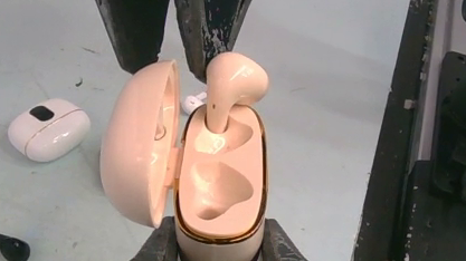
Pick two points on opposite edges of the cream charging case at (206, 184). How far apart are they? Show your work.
True span ≈ 4.2 cm
Endpoints: (109, 125), (263, 219)
Span in pixels = √((263 - 109)² + (219 - 125)²) = 180 px
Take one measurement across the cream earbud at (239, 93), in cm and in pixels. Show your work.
True span ≈ 1.7 cm
Endpoints: (207, 93), (265, 93)
Span in pixels = 265 - 207 = 58 px
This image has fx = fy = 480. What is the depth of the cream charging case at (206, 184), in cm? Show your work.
Depth = focal length × true span / span in pixels = 480 × 4.2 / 180 = 11.2 cm
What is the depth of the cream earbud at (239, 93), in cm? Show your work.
Depth = focal length × true span / span in pixels = 480 × 1.7 / 58 = 14.1 cm
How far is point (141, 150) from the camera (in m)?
0.106
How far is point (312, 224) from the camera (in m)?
0.334
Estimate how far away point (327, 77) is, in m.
0.450
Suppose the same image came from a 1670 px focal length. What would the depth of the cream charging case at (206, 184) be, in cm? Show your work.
Depth = focal length × true span / span in pixels = 1670 × 4.2 / 180 = 39.0 cm
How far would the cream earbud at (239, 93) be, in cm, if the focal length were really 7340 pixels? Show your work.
Depth = focal length × true span / span in pixels = 7340 × 1.7 / 58 = 215.1 cm
